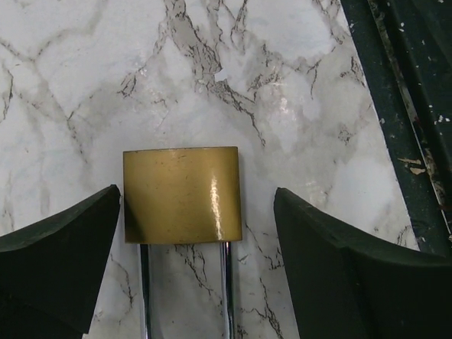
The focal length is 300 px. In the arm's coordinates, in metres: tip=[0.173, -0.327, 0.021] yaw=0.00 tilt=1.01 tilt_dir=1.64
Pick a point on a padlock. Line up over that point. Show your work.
Padlock: at (182, 197)
Spot straight below the gripper: (196, 196)
Gap right in the image ≈ -0.005 m
Gap up in the image ≈ -0.001 m
Image right, in the arm's axes = (cos(yaw), sin(yaw)) = (cos(0.00), sin(0.00)) = (1.000, 0.000)
Image up, in the arm's axes = (-sin(yaw), cos(yaw)) = (0.000, 1.000)
Move = gap right · image right + gap up · image up = -0.005 · (1.000, 0.000) + (-0.001) · (0.000, 1.000) = (-0.005, -0.001) m
Goal = tip + move = (0.173, -0.327) + (-0.005, -0.001) = (0.168, -0.328) m
Length of the move = √((-0.005)² + (-0.001)²) = 0.005 m
Lined up before the move (within 0.02 m)? 0.005 < 0.02, so yes
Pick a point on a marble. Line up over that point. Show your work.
Marble: at (89, 66)
Spot straight below the gripper: (196, 196)
Gap right in the image ≈ -0.061 m
Gap up in the image ≈ 0.072 m
Image right, in the arm's axes = (cos(yaw), sin(yaw)) = (cos(0.00), sin(0.00)) = (1.000, 0.000)
Image up, in the arm's axes = (-sin(yaw), cos(yaw)) = (0.000, 1.000)
Move = gap right · image right + gap up · image up = -0.061 · (1.000, 0.000) + 0.072 · (0.000, 1.000) = (-0.061, 0.072) m
Goal = tip + move = (0.173, -0.327) + (-0.061, 0.072) = (0.112, -0.255) m
Length of the move = √((-0.061)² + 0.072²) = 0.094 m
Lined up before the move (within 0.02 m)? 0.094 ≥ 0.02, so no
